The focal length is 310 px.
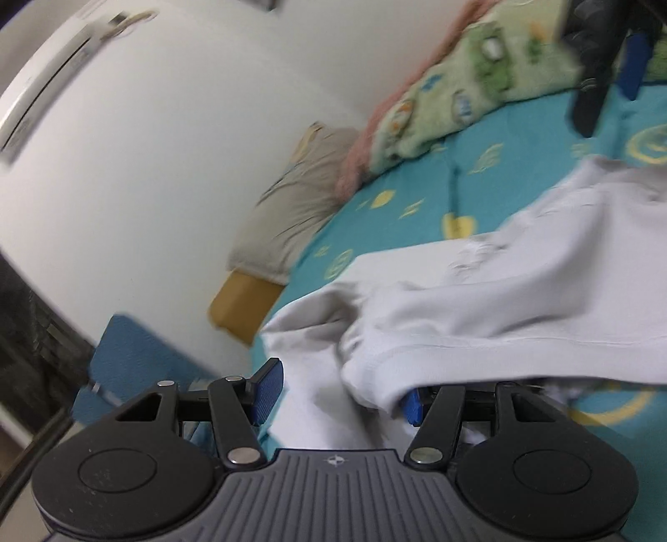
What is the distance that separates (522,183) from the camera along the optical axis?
0.244m

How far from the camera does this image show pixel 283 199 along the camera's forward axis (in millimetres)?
1027

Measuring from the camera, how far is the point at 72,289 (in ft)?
3.271

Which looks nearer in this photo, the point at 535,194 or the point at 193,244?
the point at 535,194

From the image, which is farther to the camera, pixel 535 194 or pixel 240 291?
pixel 240 291

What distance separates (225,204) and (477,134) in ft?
3.292

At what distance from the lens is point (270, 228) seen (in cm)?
100.9

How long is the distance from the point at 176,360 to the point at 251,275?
0.489 meters

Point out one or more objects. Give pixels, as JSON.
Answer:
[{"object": "white garment", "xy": [500, 300]}, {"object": "teal bed sheet", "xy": [400, 213]}]

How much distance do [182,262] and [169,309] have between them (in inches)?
7.89

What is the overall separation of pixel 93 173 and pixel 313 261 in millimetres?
1119

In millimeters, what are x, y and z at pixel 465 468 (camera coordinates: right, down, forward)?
(27, 38, 54)

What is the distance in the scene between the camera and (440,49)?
1.781 ft

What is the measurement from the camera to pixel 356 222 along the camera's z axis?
2.264 ft

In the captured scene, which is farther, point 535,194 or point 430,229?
point 430,229

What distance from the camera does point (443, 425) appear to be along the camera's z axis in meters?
0.071

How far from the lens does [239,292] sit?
41.82 inches

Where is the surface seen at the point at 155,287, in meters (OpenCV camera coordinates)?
(-0.734, -0.016, 1.115)
